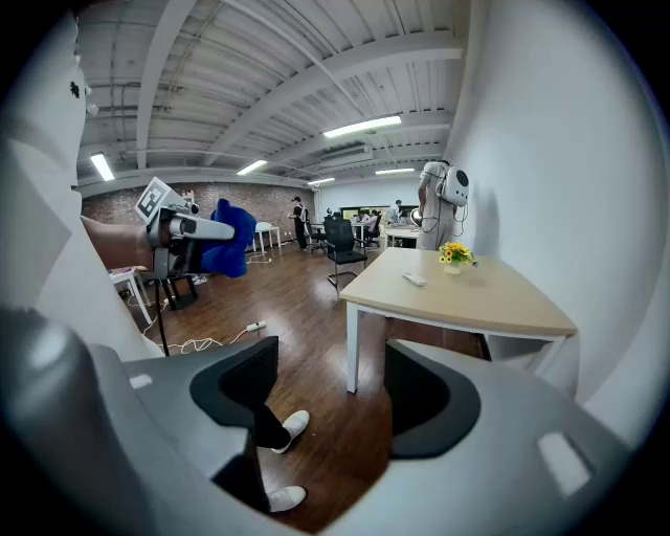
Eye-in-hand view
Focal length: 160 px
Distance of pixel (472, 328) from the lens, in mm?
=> 395 mm.
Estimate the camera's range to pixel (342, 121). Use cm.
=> 234.1 cm.
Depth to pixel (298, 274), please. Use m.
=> 2.662 m.
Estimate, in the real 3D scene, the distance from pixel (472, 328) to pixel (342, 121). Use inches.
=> 136.2 in.
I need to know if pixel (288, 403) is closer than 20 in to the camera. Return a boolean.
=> False
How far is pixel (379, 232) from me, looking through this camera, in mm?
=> 4370 mm.
